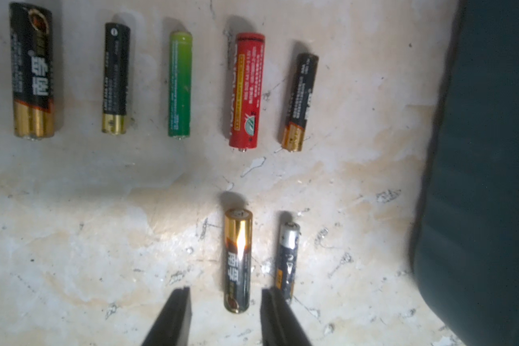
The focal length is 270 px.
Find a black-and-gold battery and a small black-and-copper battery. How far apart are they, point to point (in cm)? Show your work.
Black-and-gold battery: at (117, 32), depth ≈ 11.0 cm
Small black-and-copper battery: at (238, 220), depth ≈ 13.0 cm
Difference in the image plane ≈ 9.1 cm
Depth difference = 13.0 − 11.0 = 2.0 cm
Distance = √(difference in the image plane² + depth difference²) = √(9.1² + 2.0²) = 9.3 cm
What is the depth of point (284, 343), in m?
0.071
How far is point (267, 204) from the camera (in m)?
0.143
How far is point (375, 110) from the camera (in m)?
0.142
